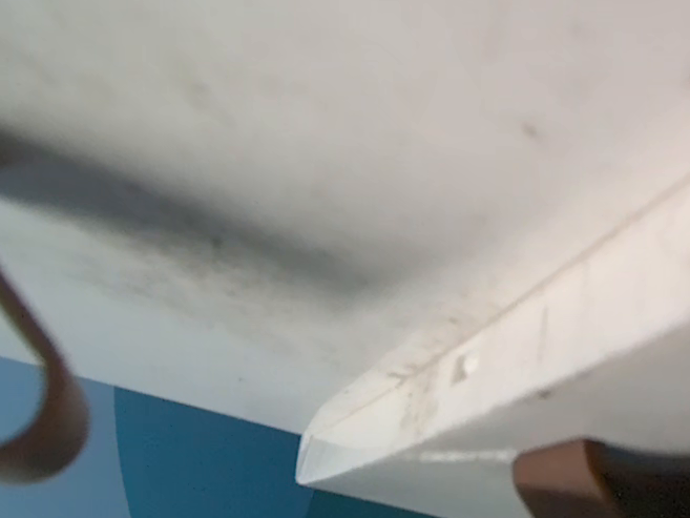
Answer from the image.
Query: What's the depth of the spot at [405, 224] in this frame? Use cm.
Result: 6.1
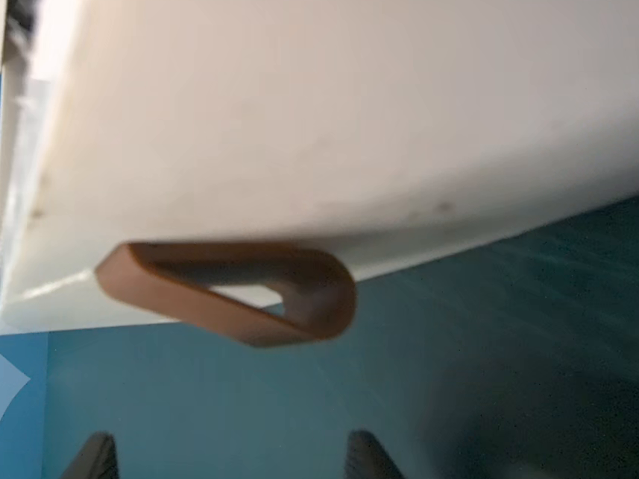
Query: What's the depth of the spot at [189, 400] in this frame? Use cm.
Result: 20.2
